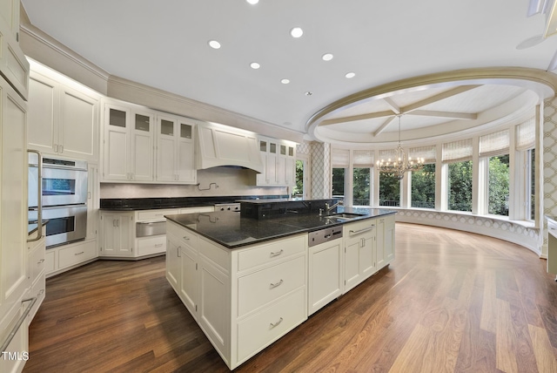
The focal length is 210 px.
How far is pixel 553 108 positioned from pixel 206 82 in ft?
18.5

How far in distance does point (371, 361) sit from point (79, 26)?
4220 millimetres

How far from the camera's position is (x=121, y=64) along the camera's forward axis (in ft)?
9.81

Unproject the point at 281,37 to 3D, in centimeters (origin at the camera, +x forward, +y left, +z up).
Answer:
(238, -3, 171)

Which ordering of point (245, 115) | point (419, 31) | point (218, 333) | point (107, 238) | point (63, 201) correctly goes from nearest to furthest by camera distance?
point (218, 333) < point (419, 31) < point (63, 201) < point (107, 238) < point (245, 115)

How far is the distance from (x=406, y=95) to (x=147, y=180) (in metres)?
5.21

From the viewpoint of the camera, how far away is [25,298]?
109 cm

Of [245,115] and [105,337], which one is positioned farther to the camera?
[245,115]

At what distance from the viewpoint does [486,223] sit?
5176mm

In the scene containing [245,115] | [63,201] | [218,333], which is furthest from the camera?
[245,115]

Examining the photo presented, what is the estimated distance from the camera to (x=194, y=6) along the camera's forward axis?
2004 millimetres

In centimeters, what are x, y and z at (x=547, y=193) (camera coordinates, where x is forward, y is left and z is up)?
(341, -441, -11)

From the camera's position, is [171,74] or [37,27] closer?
[37,27]

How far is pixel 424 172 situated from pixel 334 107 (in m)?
4.71

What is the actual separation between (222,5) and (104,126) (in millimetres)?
2652

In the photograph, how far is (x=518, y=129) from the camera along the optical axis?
14.9ft

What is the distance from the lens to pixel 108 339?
1643 millimetres

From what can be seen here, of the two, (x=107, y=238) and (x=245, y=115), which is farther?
(x=245, y=115)

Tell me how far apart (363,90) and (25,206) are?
415 centimetres

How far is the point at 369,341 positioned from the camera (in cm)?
166

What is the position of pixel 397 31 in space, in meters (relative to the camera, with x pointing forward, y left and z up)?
(2.27, -1.29, 1.68)

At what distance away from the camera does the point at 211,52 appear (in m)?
2.69

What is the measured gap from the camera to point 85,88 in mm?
2988
